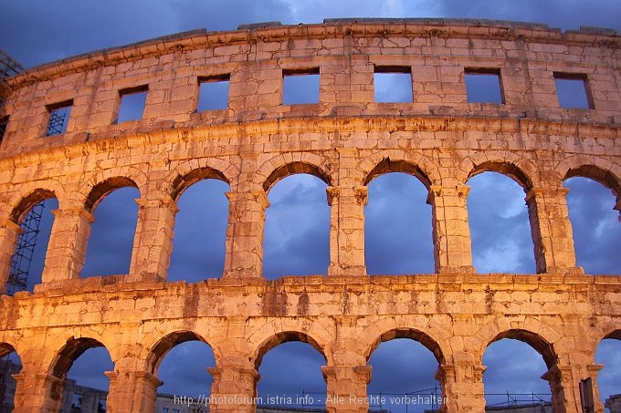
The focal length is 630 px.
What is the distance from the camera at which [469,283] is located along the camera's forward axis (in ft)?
42.4

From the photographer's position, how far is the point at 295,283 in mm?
13117

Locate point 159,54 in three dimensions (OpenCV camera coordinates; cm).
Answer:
(-417, -420, 1730)

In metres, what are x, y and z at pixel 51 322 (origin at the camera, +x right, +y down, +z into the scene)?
(-5.80, 2.60, 14.05)

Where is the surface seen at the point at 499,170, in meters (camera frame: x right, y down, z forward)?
(4.53, -0.85, 14.99)

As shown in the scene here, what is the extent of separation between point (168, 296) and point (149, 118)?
17.0 ft

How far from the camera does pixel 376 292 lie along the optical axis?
13.0m

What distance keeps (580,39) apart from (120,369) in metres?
13.9

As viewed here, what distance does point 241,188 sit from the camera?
14.7 m

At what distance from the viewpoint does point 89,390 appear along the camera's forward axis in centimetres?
2820

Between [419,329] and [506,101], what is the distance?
6428mm

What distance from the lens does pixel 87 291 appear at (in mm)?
13891

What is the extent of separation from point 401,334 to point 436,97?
19.8 ft

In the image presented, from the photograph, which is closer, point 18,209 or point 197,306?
point 197,306

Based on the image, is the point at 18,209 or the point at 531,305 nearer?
the point at 531,305

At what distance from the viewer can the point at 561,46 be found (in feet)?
54.0

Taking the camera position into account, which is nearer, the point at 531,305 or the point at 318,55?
the point at 531,305

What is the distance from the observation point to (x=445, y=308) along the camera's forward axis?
41.9 feet

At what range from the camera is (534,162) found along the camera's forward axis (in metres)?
14.6

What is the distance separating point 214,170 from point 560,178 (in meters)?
8.10

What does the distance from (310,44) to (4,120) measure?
393 inches
